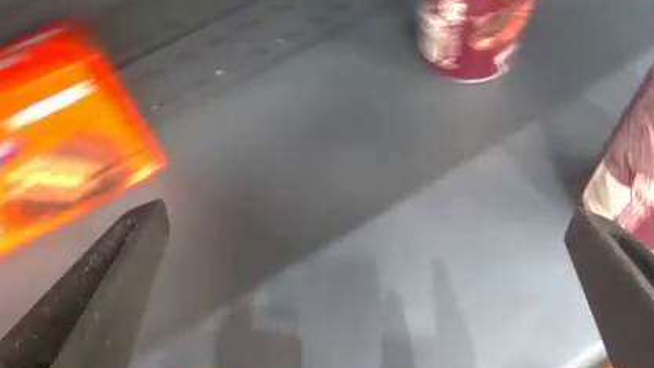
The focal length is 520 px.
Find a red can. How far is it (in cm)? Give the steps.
Position in the image: (477, 3)
Opposite edges: (419, 22), (526, 22)
Size in pixels = 526 - 419 = 107 px
Real size ≈ 6.8 cm
Distance from the camera = focal length · real size / size in pixels = 520 · 6.8 / 107 = 33.0 cm
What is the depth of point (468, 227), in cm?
31.7
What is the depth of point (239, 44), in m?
0.364
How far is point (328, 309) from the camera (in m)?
0.294
